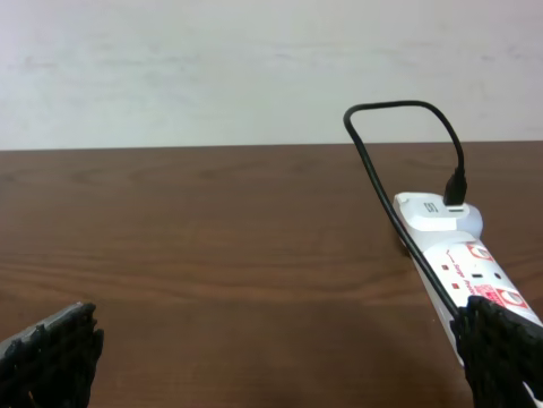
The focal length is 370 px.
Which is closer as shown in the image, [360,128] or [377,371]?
[377,371]

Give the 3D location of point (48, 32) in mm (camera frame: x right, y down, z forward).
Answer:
(-334, -256, 539)

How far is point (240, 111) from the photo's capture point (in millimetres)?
595

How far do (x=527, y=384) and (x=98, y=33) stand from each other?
2.057 ft

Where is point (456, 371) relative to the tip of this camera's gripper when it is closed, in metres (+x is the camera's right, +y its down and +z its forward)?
(0.131, 0.083, 0.162)

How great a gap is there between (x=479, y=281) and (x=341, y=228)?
0.149 metres

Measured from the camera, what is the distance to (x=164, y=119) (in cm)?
60.6

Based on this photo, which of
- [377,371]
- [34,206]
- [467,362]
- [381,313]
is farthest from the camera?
[34,206]

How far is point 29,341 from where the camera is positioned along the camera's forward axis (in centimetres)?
7.3

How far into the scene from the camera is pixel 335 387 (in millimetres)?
252

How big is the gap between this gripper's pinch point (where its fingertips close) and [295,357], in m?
0.196

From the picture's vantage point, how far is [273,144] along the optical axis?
2.028ft

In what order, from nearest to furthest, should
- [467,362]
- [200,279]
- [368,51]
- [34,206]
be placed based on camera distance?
[467,362] → [200,279] → [34,206] → [368,51]

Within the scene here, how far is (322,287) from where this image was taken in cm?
33.3

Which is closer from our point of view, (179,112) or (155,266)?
(155,266)

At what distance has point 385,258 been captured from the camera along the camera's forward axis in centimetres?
36.0

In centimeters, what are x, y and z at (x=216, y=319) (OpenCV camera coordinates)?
(-4.6, 9.6, 30.8)

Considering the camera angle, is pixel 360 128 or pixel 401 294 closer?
pixel 401 294

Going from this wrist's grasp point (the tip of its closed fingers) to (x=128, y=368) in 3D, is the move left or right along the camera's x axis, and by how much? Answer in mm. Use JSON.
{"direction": "left", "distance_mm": 105}

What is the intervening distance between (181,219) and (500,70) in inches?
20.14

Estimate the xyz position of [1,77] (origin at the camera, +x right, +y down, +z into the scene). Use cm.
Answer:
(-43.2, -20.2, 57.7)

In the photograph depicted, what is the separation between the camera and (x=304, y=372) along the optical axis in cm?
26.2

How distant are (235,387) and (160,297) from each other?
0.380 feet

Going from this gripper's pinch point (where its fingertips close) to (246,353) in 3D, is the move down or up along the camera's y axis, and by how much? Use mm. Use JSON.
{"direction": "down", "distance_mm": 78}

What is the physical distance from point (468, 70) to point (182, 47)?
1.411ft

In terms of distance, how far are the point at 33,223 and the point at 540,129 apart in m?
0.757

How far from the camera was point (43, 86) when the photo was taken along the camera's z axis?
58.2 cm
